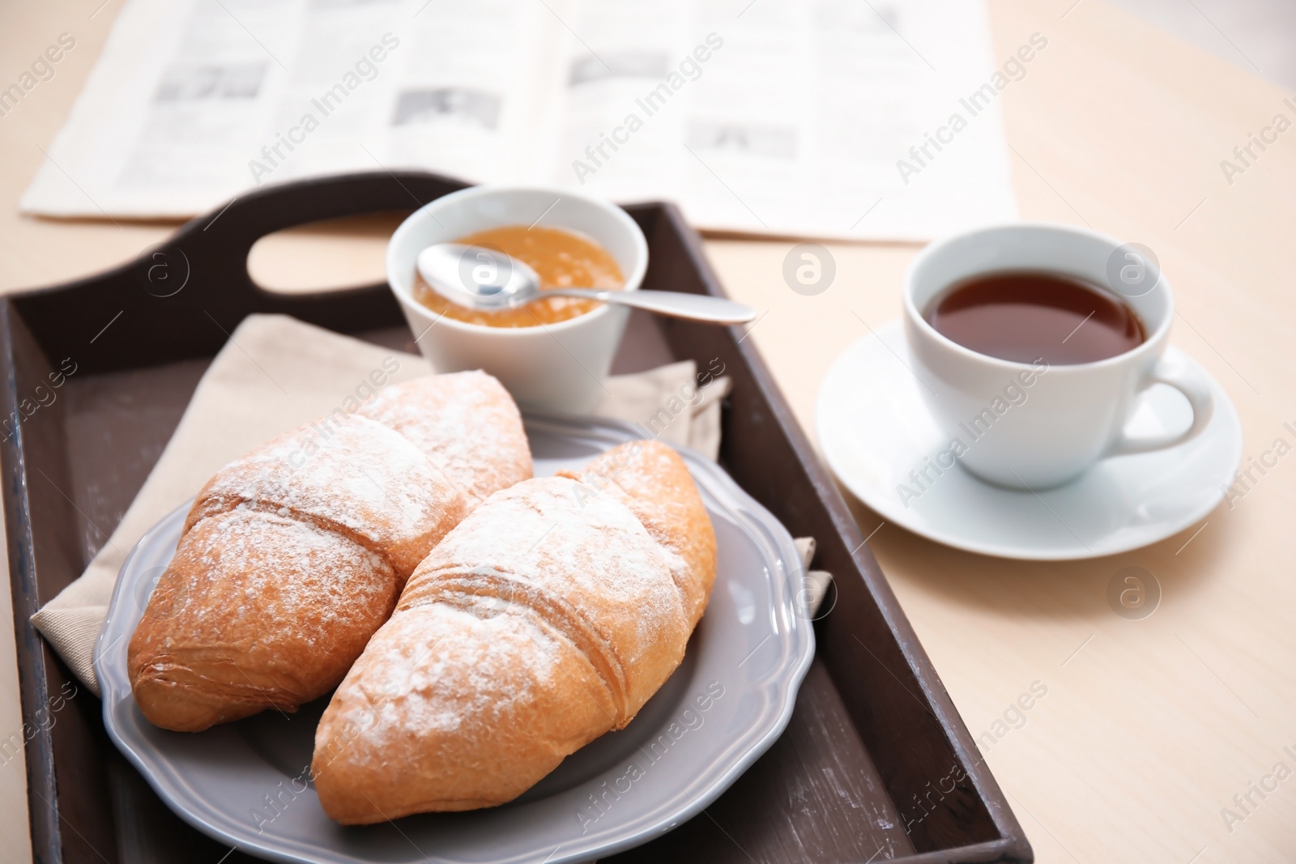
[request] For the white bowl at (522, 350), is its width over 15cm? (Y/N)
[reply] N.
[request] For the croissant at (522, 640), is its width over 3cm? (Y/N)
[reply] Y.
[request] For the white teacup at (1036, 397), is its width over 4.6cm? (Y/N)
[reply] Y.
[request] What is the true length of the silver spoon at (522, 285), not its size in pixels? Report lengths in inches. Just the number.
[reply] 5.0
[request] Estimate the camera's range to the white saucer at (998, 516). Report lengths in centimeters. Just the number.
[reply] 45.7
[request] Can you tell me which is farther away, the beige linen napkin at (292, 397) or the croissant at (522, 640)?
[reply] beige linen napkin
